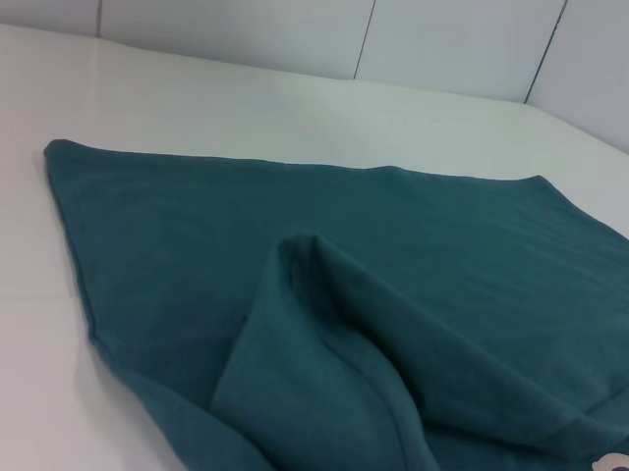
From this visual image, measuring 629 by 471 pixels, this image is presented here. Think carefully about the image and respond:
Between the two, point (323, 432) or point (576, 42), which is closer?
point (323, 432)

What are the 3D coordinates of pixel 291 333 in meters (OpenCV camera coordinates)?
(-0.010, 0.053, 0.335)

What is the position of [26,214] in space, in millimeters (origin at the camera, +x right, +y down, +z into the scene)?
(-179, -16, 383)

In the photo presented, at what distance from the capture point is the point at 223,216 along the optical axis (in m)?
0.44

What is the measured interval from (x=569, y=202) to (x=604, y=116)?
0.44 metres

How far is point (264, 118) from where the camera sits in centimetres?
68.5

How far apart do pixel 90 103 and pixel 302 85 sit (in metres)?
0.35

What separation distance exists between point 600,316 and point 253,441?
302mm

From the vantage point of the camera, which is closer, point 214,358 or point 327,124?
point 214,358

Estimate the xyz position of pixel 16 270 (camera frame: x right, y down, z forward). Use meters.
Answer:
(-0.160, 0.017, 0.330)

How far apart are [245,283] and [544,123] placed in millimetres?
831

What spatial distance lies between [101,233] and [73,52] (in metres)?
0.43

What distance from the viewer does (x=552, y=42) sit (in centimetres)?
110.6

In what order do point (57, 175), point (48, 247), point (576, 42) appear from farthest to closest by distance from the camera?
1. point (576, 42)
2. point (57, 175)
3. point (48, 247)

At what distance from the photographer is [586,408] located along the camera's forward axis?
34.0 cm

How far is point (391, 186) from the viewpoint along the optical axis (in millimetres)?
579

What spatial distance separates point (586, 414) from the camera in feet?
1.09

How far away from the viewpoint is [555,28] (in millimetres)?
1098

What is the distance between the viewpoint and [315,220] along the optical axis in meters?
0.47

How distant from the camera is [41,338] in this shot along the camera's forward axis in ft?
0.95

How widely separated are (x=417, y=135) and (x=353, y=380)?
0.52m

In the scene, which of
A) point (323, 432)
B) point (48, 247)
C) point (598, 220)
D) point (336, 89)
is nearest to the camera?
point (323, 432)

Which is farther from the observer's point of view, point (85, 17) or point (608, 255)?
point (85, 17)
